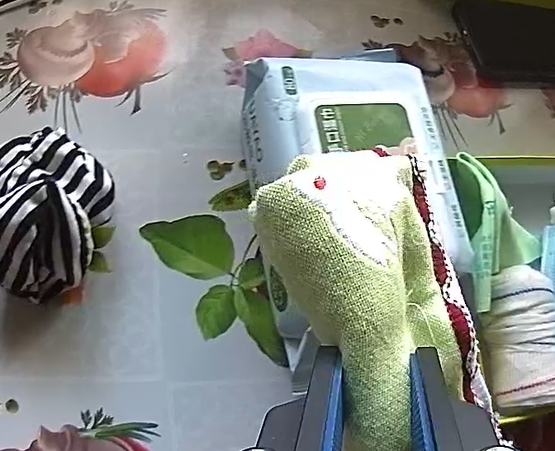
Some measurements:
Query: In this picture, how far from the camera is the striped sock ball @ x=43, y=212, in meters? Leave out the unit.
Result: 0.211
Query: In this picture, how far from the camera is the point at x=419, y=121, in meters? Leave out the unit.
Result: 0.248
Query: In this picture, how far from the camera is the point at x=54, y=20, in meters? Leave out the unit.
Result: 0.303
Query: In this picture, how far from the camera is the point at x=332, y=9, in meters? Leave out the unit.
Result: 0.344
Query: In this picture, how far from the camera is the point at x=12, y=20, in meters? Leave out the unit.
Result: 0.297
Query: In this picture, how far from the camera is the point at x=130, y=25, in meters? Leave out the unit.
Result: 0.311
